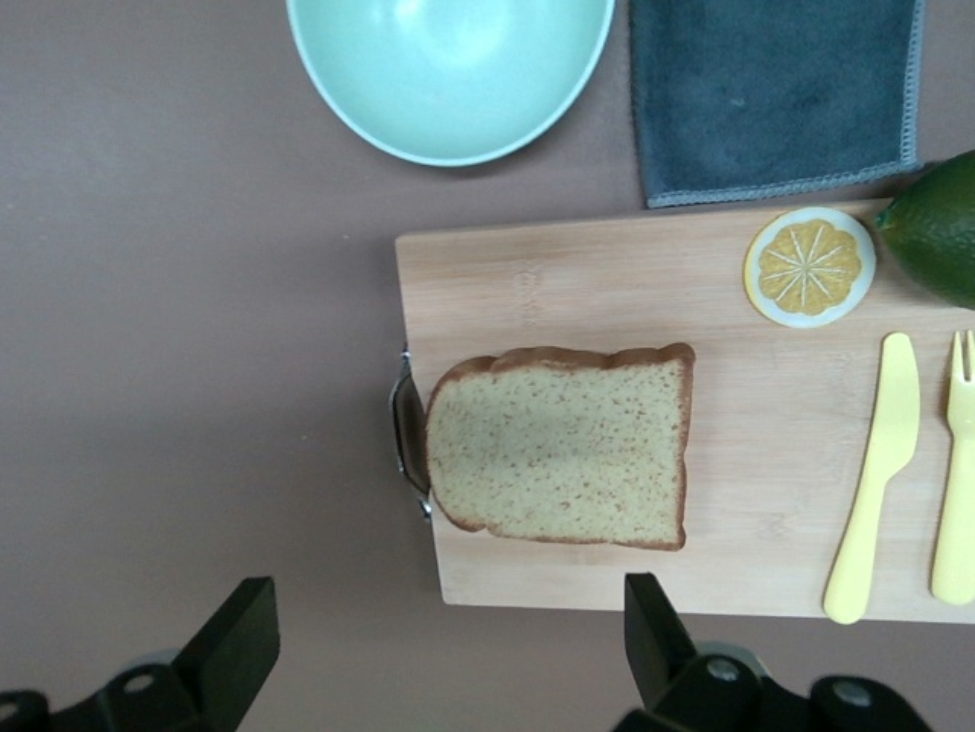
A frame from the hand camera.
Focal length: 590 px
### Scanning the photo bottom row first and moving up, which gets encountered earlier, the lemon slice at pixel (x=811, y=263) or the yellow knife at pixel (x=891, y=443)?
the yellow knife

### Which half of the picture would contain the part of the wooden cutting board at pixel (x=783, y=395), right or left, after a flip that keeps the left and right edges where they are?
right

